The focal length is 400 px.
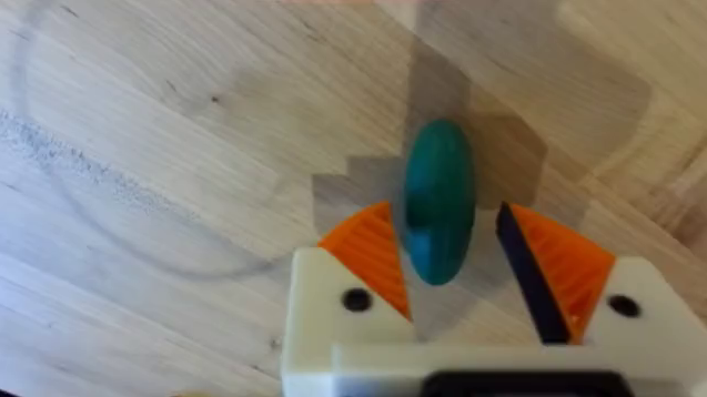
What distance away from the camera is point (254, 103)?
192mm

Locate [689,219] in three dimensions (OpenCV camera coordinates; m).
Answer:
(0.179, 0.011, 0.216)

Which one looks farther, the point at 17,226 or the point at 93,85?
the point at 17,226

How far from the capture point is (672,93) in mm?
186

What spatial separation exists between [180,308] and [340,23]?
19.5cm

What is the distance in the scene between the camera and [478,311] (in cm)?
24.8

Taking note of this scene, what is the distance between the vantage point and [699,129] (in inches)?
7.63

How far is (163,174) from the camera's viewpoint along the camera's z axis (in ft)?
0.690

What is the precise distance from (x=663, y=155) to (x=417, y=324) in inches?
6.28

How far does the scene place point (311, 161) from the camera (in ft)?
0.673

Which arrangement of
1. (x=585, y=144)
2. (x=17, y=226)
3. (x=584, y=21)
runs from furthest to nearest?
(x=17, y=226)
(x=585, y=144)
(x=584, y=21)

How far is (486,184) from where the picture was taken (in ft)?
0.685

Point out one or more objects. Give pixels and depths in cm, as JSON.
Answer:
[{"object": "vegetable", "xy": [438, 201], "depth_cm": 18.0}]

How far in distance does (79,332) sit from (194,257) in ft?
0.355

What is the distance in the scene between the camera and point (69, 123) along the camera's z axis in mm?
198

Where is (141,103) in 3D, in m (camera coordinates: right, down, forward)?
(-0.102, -0.045, 0.193)

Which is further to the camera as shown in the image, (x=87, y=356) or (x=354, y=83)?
(x=87, y=356)

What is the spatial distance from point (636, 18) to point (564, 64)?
32 mm
